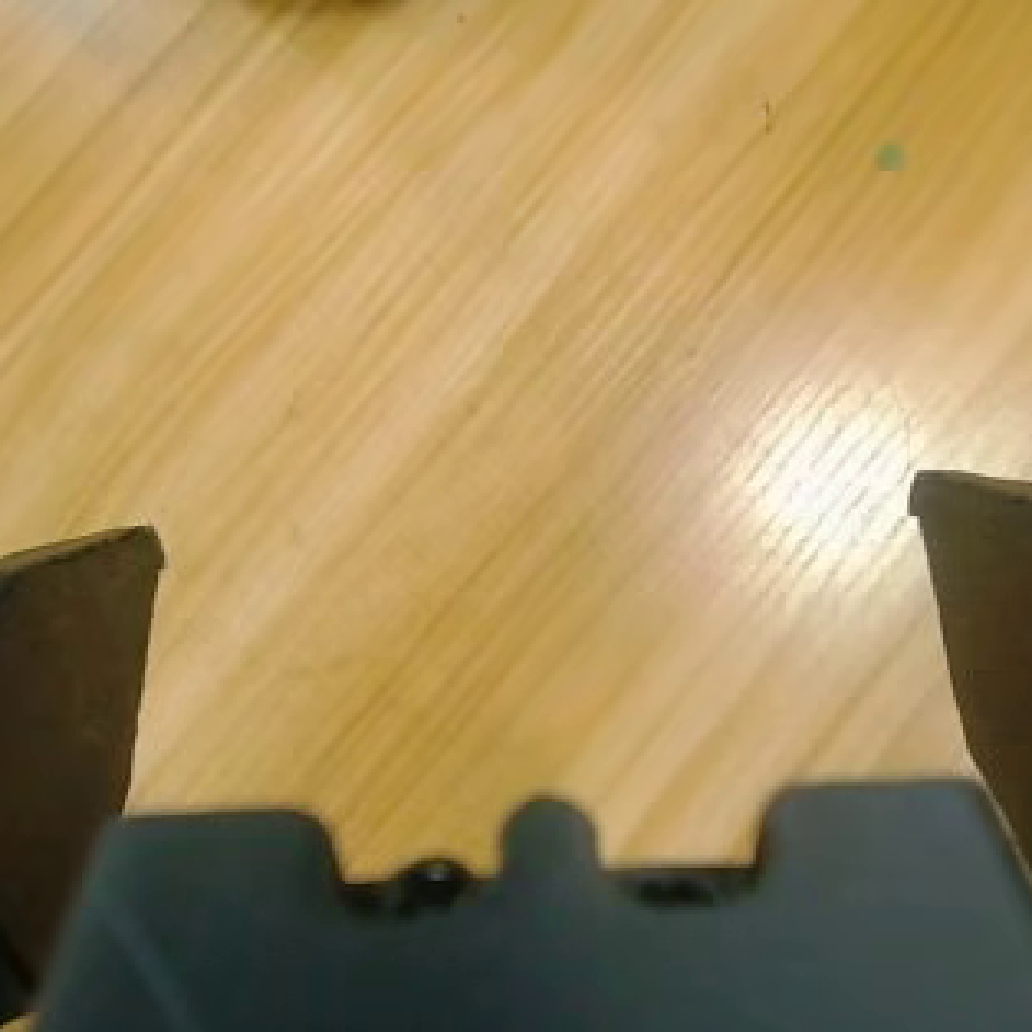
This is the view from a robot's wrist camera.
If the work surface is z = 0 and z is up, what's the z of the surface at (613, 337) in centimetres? around 0.0cm
